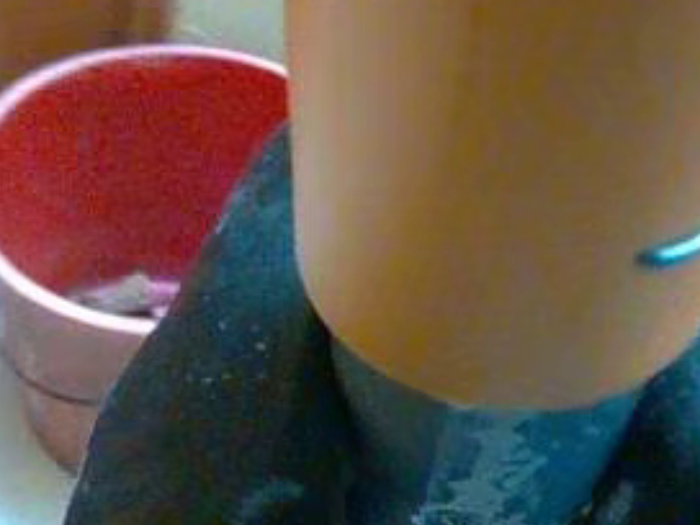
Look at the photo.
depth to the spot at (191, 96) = 82 cm
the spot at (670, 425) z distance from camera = 6 cm
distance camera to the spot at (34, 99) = 74 cm
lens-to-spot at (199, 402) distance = 6 cm
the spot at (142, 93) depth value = 80 cm
